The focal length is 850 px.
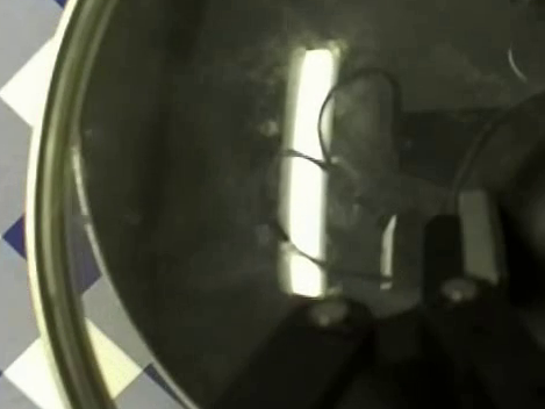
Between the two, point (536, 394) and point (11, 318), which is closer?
point (536, 394)

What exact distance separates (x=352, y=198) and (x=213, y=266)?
0.038 metres

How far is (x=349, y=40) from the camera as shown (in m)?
0.202

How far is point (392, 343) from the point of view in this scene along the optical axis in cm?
12.1

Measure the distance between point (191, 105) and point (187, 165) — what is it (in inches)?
0.58

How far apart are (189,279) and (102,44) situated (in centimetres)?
6.0

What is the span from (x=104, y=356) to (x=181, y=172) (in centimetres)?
20.3

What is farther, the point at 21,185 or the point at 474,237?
the point at 21,185

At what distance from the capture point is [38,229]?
0.217 meters

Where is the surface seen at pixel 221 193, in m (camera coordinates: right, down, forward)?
(-0.012, -0.003, 0.214)

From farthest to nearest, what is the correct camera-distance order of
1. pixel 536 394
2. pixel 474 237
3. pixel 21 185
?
pixel 21 185, pixel 474 237, pixel 536 394

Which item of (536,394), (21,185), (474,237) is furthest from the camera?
(21,185)

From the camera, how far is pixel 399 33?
19.9 cm

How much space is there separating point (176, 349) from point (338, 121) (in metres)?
0.069

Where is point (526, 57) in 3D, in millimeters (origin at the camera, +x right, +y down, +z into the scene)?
(60, -35, 195)

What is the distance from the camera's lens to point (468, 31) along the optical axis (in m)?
0.196

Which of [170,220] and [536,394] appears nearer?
[536,394]

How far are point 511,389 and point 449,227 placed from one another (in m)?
0.060

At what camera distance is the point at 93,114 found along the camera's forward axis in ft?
0.710

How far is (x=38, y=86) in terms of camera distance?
1.221 feet

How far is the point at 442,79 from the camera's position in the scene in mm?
199

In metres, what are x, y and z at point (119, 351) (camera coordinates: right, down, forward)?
(-0.064, 0.063, 0.396)

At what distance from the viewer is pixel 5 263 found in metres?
0.393
